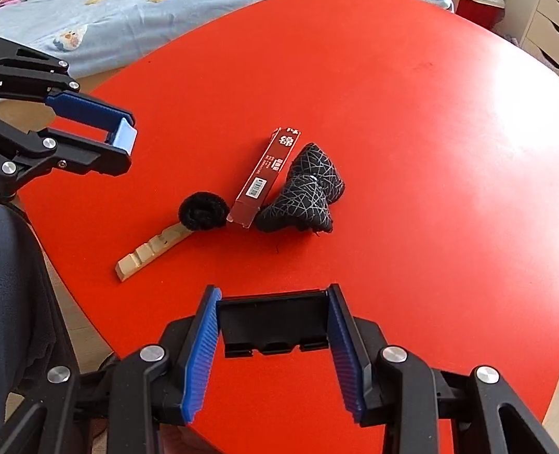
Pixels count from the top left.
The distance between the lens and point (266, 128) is 10.3 inches.
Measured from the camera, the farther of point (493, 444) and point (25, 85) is point (25, 85).
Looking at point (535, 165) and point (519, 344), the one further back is point (535, 165).
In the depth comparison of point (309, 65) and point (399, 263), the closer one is point (399, 263).
